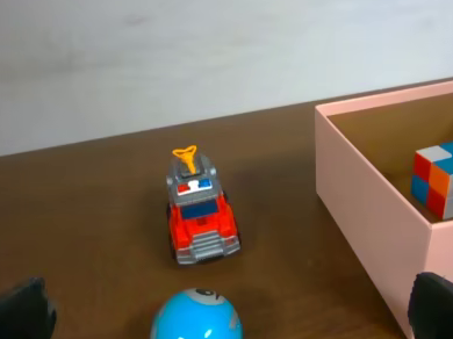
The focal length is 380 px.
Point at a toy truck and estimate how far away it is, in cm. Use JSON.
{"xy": [203, 230], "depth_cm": 32.9}
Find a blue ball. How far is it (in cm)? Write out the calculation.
Pixel: (195, 330)
Opposite edges: (151, 329), (242, 329)
Size in pixels = 242 − 151 = 91 px
True size ≈ 5.8 cm
Distance from the camera = focal length × true size ÷ size in pixels = 380 × 5.8 ÷ 91 = 24.2 cm
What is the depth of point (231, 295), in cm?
31.4
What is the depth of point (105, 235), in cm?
40.5
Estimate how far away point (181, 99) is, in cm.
61.5
